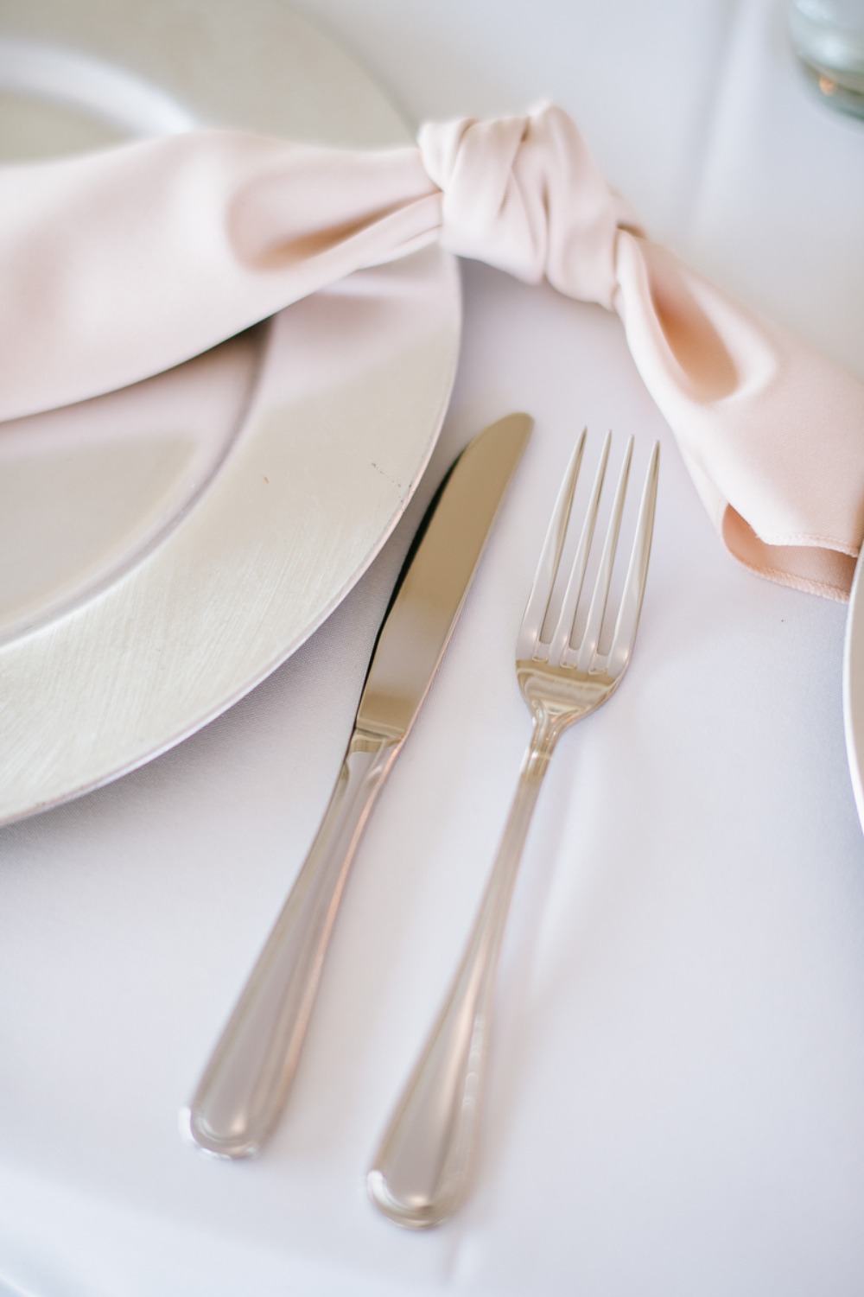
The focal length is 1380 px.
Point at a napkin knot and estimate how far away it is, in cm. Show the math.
Pixel: (527, 200)
Edge pixels: (428, 124), (615, 280)
Span in the image = sqrt((615 - 428)^2 + (280 - 124)^2) = 244 px
Real span ≈ 7.1 cm
Distance from the camera = focal length * real span / span in the image = 1380 * 7.1 / 244 = 40.2 cm
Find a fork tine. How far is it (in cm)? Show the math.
Pixel: (548, 563)
Edge pixels: (524, 659), (584, 429)
Span in the image = sqrt((584 - 524)^2 + (659 - 429)^2) = 238 px
Real span ≈ 6.2 cm
Distance from the camera = focal length * real span / span in the image = 1380 * 6.2 / 238 = 35.9 cm
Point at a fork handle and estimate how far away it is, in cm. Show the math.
Pixel: (457, 1045)
Edge pixels: (406, 1223), (546, 721)
Span in the image = sqrt((546 - 406)^2 + (1223 - 721)^2) = 521 px
Real span ≈ 10.4 cm
Distance from the camera = focal length * real span / span in the image = 1380 * 10.4 / 521 = 27.5 cm
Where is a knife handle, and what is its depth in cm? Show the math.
Pixel: (284, 975)
Edge pixels: (219, 1153), (378, 737)
Span in the image = sqrt((378 - 219)^2 + (1153 - 737)^2) = 445 px
Real span ≈ 9.2 cm
Distance from the camera = focal length * real span / span in the image = 1380 * 9.2 / 445 = 28.5 cm
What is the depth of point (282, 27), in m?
0.505
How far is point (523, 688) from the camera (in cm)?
34.4
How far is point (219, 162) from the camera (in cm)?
40.7
